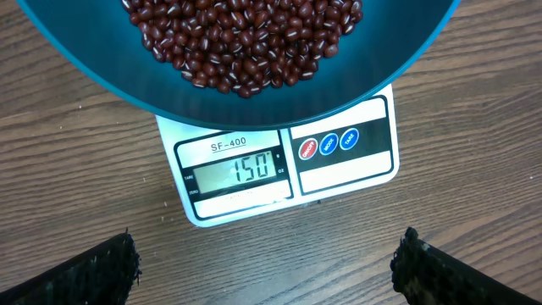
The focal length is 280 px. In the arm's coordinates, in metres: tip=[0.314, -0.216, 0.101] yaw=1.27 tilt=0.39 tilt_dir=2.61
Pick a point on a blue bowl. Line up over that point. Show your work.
Blue bowl: pixel (85, 26)
Where the gripper would land: (258, 192)
Gap right in the image ≈ -0.071 m
Gap up in the image ≈ 0.083 m
Image right, in the arm's axes = (cos(yaw), sin(yaw)) = (cos(1.27), sin(1.27)) = (0.296, 0.955)
Image up, in the arm's axes = (-sin(yaw), cos(yaw)) = (-0.955, 0.296)
Move = gap right · image right + gap up · image up = -0.071 · (0.296, 0.955) + 0.083 · (-0.955, 0.296) = (-0.100, -0.043) m
Target = tip + move = (0.314, -0.216) + (-0.100, -0.043) = (0.214, -0.259) m
Length of the move = √((-0.100)² + (-0.043)²) = 0.109 m
Lined up to begin with (within 0.02 m)? 0.109 ≥ 0.02, so no
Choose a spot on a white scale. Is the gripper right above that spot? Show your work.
White scale: pixel (249, 174)
Where the gripper would land: (258, 192)
Gap right in the image ≈ -0.006 m
Gap up in the image ≈ 0.013 m
Image right, in the arm's axes = (cos(yaw), sin(yaw)) = (cos(1.27), sin(1.27)) = (0.296, 0.955)
Image up, in the arm's axes = (-sin(yaw), cos(yaw)) = (-0.955, 0.296)
Move = gap right · image right + gap up · image up = -0.006 · (0.296, 0.955) + 0.013 · (-0.955, 0.296) = (-0.014, -0.002) m
Target = tip + move = (0.314, -0.216) + (-0.014, -0.002) = (0.300, -0.218) m
Length of the move = √((-0.014)² + (-0.002)²) = 0.014 m
Lined up (within 0.02 m)? 0.014 < 0.02, so yes
